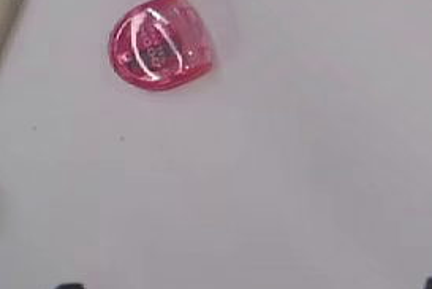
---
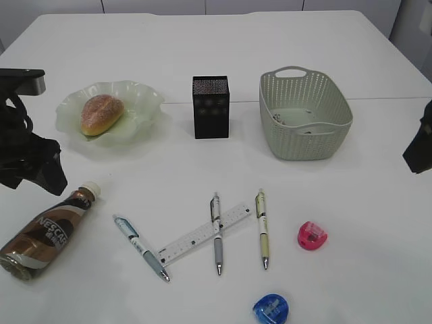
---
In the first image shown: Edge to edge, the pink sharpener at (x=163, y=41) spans 4 centimeters.
